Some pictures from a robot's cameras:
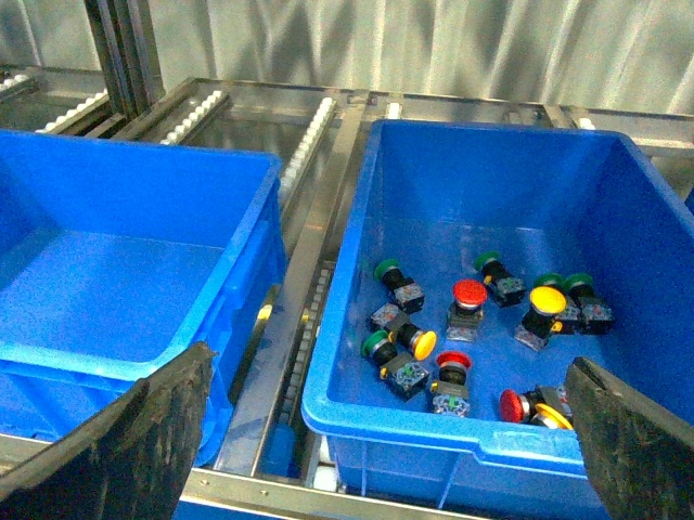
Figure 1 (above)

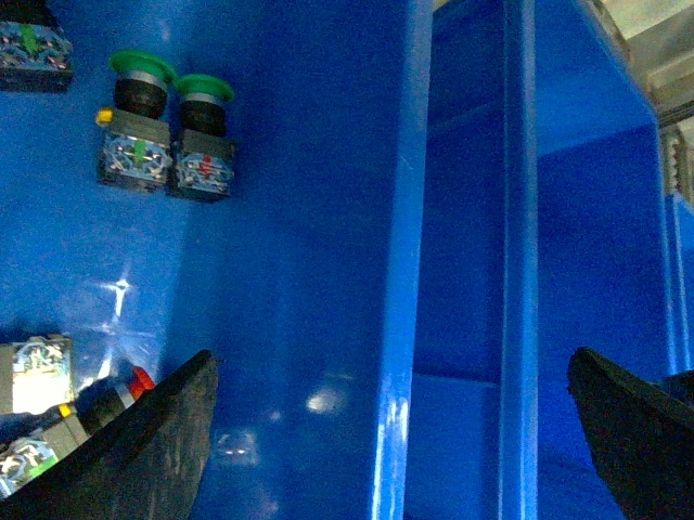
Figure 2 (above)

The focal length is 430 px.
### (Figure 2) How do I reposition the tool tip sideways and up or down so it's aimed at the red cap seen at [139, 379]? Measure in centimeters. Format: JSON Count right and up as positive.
{"right_cm": -12.8, "up_cm": -11.1}

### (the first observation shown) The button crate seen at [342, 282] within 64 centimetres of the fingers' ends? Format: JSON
{"result": true}

